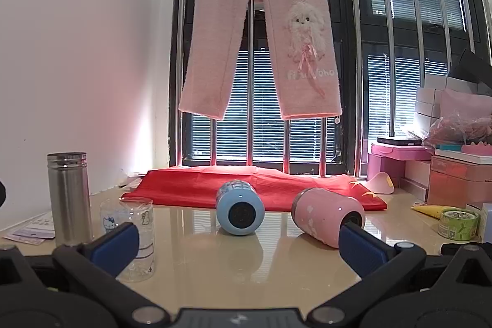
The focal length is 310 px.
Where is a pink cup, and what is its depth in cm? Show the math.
Pixel: (320, 211)
Edge pixels: (316, 238), (338, 193)
Size in pixels = √((338 − 316)² + (238 − 193)²) = 50 px
Physical size ≈ 7.8 cm
Depth = focal length × physical size / size in pixels = 310 × 7.8 / 50 = 48.4 cm
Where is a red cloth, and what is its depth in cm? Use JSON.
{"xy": [182, 187], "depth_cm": 81.1}
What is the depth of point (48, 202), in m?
0.585
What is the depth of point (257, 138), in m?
1.139
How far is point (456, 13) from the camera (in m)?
1.039
